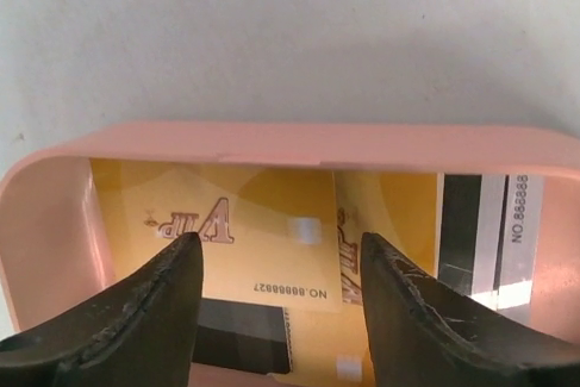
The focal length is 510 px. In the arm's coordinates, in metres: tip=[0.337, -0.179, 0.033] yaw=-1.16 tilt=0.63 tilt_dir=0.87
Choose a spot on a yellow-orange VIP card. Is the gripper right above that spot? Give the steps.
Yellow-orange VIP card: pixel (256, 210)
Where the gripper would land: (289, 232)
Offset right in the image: about -0.011 m
Offset up in the image: about 0.006 m
Image right, in the arm's axes = (cos(yaw), sin(yaw)) = (cos(-1.16), sin(-1.16)) = (0.399, -0.917)
Image up, in the arm's axes = (-sin(yaw), cos(yaw)) = (0.917, 0.399)
Move = offset right * image right + offset up * image up = -0.011 * (0.399, -0.917) + 0.006 * (0.917, 0.399) = (0.001, 0.012) m
Goal = tip + move = (0.337, -0.179) + (0.001, 0.012) = (0.338, -0.167) m
Length of the move = sqrt(0.001^2 + 0.012^2) = 0.012 m
Lined up (within 0.02 m)? 0.012 < 0.02, so yes
